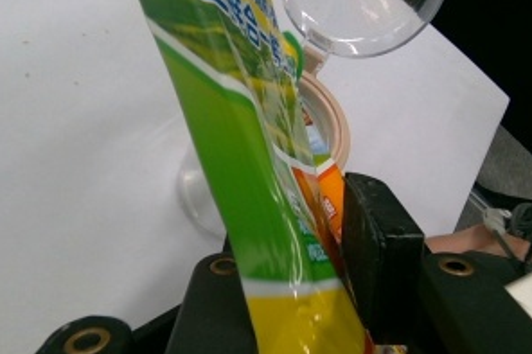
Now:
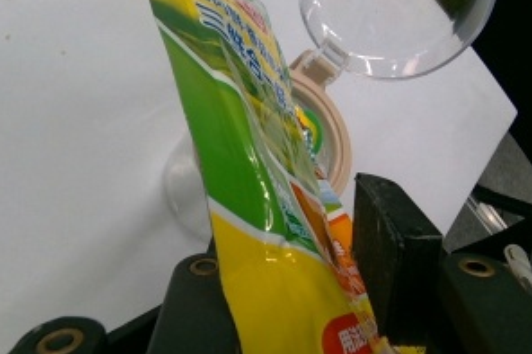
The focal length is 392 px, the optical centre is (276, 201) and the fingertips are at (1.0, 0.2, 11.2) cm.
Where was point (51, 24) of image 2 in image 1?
[63, 60]
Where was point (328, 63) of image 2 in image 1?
[315, 51]
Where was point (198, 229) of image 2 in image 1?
[215, 228]
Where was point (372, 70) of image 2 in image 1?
[358, 51]
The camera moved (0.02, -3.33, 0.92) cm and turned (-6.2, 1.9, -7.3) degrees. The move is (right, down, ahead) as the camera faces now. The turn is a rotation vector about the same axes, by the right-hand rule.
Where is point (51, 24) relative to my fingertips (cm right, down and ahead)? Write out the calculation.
In image 1: (63, 60)
Lens distortion: small
Without the rotation = (63, 60) rotated by (6.2, -1.9, 7.3) degrees = (58, -22)
Parallax in y = -22 - 24 = -46 px
Pixels from centre = -22 - 201 = -223 px
Depth = (focal length × move down - pixels from centre × move ahead) / parallax = (392 × (-3.33) - (-223) × 0.92) / (-46) = (-1305.36 - (-205.16)) / (-46) = -1100.2 / (-46) = 23.9 cm
Right of the camera ≈ -13.9 cm
Down from the camera ≈ -11.0 cm
From the fingertips = (right, down, depth) - fingertips = (-13.9, -11.0, 23.9) - (1.0, 0.2, 11.2) = (-14.9, -11.2, 12.7) cm
Would the fingertips close on that exact spot? no
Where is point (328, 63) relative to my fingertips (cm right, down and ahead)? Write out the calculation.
In image 1: (315, 51)
Lens distortion: small
Without the rotation = (315, 51) rotated by (6.2, -1.9, 7.3) degrees = (326, 7)
Parallax in y = 7 - 63 = -56 px
Pixels from centre = 7 - 201 = -194 px
Depth = (focal length × move down - pixels from centre × move ahead) / parallax = (392 × (-3.33) - (-194) × 0.92) / (-56) = (-1305.36 - (-178.48)) / (-56) = -1126.88 / (-56) = 20.1 cm
Right of the camera = (x - centre x) × depth / focal length = (328 - 276) × 20.1 / 392 = 2.7 cm
Down from the camera = (y - centre y) × depth / focal length = (63 - 201) × 20.1 / 392 = -7.1 cm
From the fingertips = (right, down, depth) - fingertips = (2.7, -7.1, 20.1) - (1.0, 0.2, 11.2) = (1.7, -7.3, 8.9) cm
Would the fingertips close on that exact spot? no
